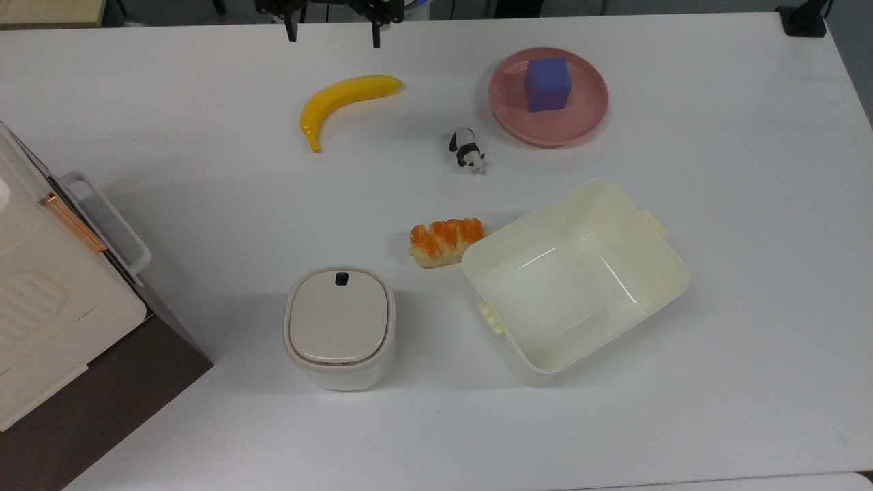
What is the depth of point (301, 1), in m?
0.601
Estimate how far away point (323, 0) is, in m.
0.606
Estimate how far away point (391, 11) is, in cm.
61.6
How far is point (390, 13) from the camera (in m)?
0.619
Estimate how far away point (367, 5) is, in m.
0.610
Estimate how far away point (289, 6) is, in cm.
60.8
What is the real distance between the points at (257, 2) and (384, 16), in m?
0.128
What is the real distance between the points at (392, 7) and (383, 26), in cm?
3.6
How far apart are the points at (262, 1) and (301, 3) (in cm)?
4.2
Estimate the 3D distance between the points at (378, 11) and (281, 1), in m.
0.100
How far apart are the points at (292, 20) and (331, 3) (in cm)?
6.3
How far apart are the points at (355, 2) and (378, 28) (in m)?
0.052
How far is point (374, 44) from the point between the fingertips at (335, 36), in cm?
4.7
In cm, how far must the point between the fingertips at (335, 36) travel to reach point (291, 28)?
4.9
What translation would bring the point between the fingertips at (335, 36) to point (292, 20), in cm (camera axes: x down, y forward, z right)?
-0.9, -2.3, -4.2
